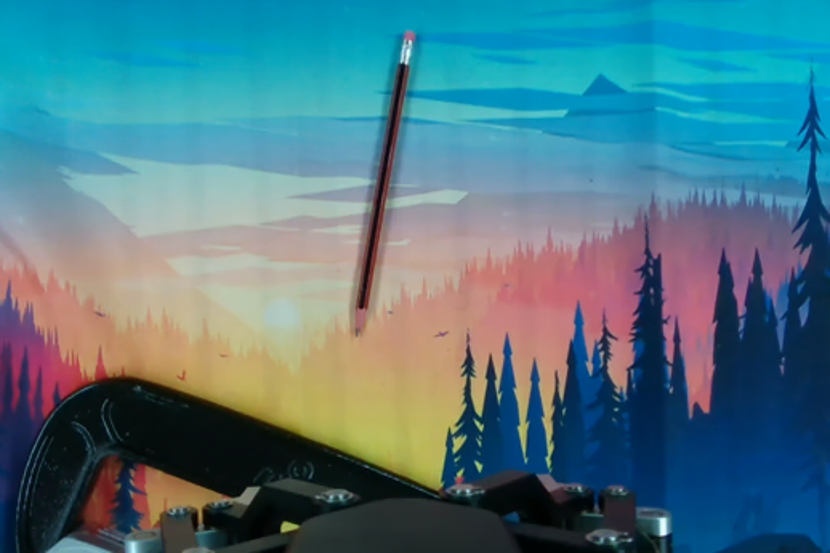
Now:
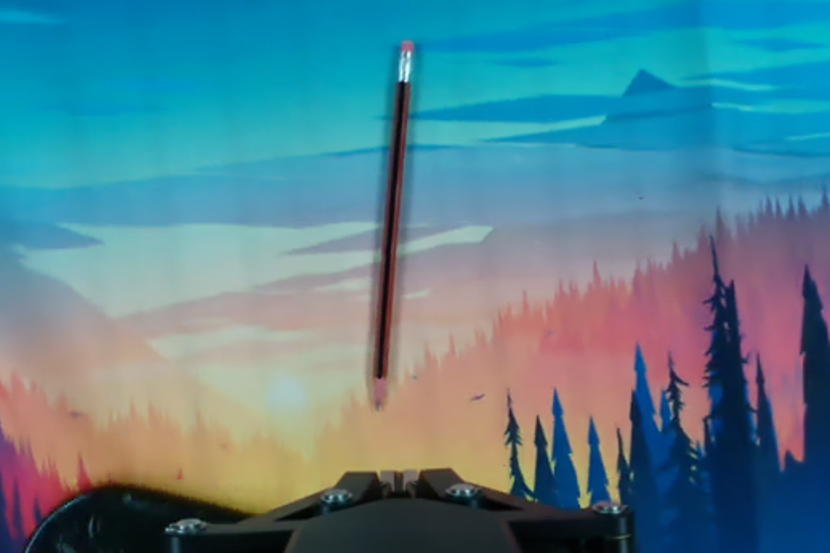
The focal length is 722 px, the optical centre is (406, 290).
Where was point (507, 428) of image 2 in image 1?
[464, 362]
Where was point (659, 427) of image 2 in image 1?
[590, 372]
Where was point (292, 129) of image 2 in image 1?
[307, 94]
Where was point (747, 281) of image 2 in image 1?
[672, 256]
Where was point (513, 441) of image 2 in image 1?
[468, 373]
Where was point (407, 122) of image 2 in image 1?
[404, 98]
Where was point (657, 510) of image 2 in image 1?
[583, 443]
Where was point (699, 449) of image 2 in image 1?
[622, 393]
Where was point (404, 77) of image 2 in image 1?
[404, 61]
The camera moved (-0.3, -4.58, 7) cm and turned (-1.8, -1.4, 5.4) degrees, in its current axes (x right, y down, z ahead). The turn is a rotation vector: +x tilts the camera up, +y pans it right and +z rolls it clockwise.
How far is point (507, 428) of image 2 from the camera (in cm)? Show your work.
Same point in image 1: (464, 362)
Lens distortion: small
Corrected for the turn = (464, 362) rotated by (1.8, 1.4, -5.4) degrees = (487, 333)
Shift in y = 333 - 428 = -95 px
Pixels from centre = 333 - 290 = 43 px
Depth = (focal length * move down - pixels from centre * move ahead) / shift = (722 * (-4.58) - 43 * 7) / (-95) = (-3306.76 - 301) / (-95) = -3607.76 / (-95) = 38.0 cm
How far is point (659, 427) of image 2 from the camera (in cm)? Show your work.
Same point in image 1: (590, 372)
Lens distortion: small
Corrected for the turn = (590, 372) rotated by (1.8, 1.4, -5.4) degrees = (614, 331)
Shift in y = 331 - 427 = -96 px
Pixels from centre = 331 - 290 = 41 px
Depth = (focal length * move down - pixels from centre * move ahead) / shift = (722 * (-4.58) - 41 * 7) / (-96) = (-3306.76 - 287) / (-96) = -3593.76 / (-96) = 37.4 cm
